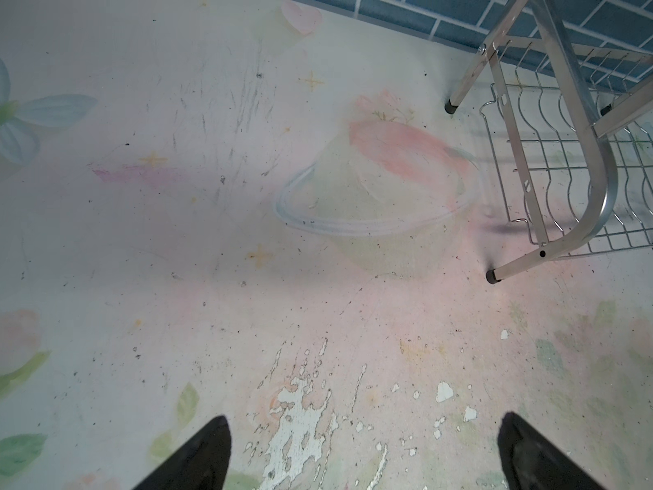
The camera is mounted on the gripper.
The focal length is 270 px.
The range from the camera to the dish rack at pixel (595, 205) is 0.210m.
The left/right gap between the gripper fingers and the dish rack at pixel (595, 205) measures 0.177m right.
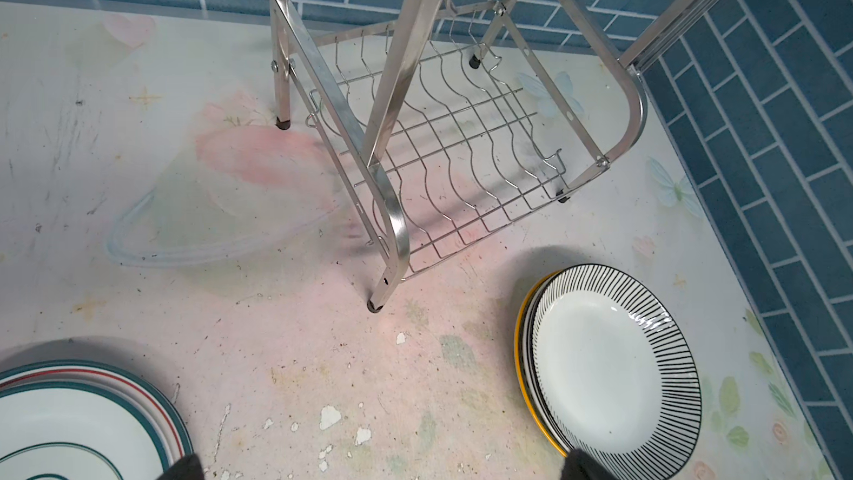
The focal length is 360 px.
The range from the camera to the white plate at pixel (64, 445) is 0.265m.
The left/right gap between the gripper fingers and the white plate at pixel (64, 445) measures 0.232m left.
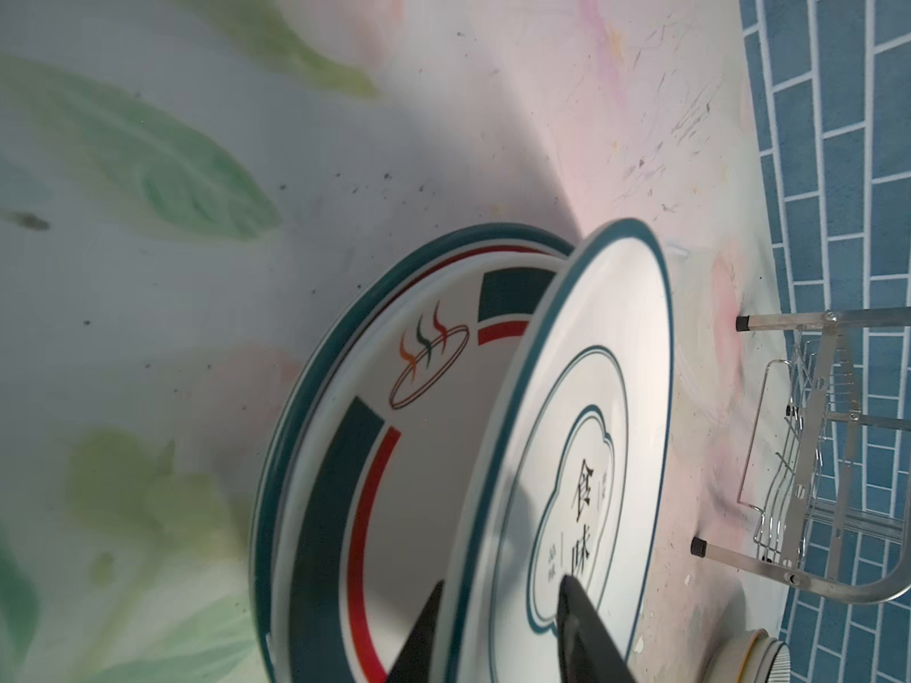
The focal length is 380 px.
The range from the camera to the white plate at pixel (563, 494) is 0.133m.
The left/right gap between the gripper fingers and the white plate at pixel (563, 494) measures 0.019m right.
